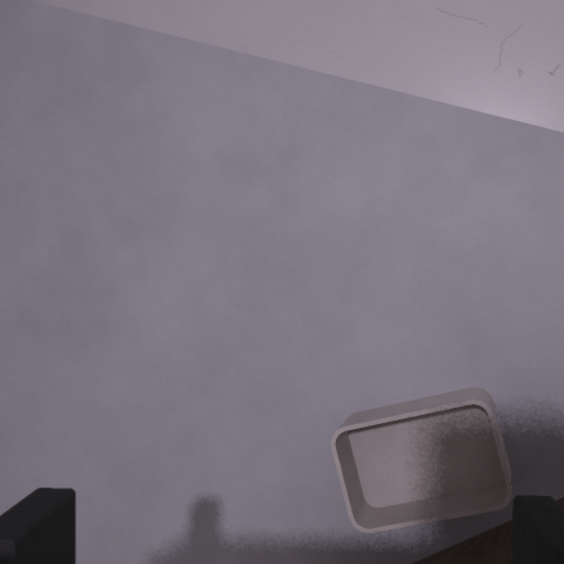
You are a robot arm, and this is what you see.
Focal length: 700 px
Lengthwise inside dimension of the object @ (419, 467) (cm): 6.7 cm
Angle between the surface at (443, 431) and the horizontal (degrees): 0°
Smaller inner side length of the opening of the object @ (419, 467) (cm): 4.4 cm
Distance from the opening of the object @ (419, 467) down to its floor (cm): 2.6 cm
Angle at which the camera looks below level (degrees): 73°
